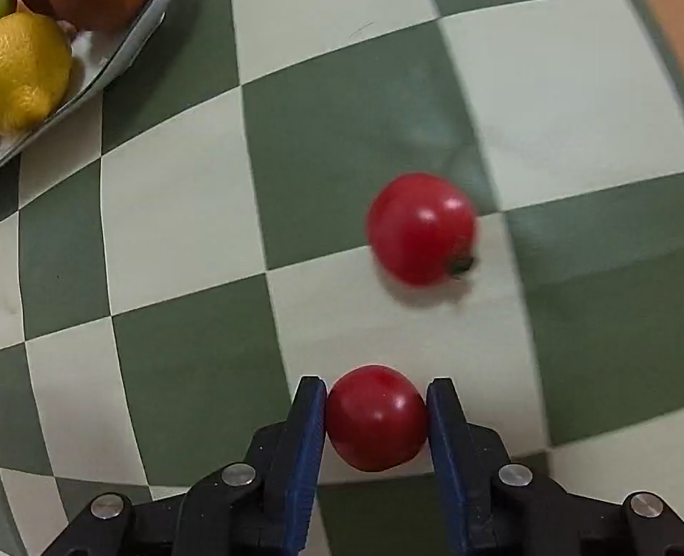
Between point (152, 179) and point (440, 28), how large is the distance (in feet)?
0.429

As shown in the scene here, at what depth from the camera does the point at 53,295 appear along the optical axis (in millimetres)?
193

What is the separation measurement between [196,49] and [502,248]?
0.512 feet

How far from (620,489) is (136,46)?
0.262 metres

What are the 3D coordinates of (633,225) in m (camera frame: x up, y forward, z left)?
(0.017, 0.117, -0.092)

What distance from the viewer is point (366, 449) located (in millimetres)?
112

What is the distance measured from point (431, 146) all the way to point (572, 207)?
0.050 metres

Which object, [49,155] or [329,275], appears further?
[49,155]

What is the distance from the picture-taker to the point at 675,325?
0.363 ft

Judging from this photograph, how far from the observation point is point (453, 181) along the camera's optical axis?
0.136 m

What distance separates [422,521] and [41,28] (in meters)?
0.266

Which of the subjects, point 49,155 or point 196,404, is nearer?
point 196,404

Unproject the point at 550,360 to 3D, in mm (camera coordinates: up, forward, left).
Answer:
(-26, 123, -64)

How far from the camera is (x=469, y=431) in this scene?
0.089 meters

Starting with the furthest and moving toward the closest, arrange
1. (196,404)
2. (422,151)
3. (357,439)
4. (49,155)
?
(49,155)
(196,404)
(422,151)
(357,439)

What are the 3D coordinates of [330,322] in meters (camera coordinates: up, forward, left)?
(-0.015, 0.146, 0.004)

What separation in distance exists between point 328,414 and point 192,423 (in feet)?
0.237

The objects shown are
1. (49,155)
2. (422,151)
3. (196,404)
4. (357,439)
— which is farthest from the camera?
(49,155)

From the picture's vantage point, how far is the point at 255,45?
0.535 ft

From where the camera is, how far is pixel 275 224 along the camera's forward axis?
0.154 meters

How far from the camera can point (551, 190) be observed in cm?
12.6

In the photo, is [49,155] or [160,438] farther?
[49,155]

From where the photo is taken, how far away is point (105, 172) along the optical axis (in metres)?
0.184
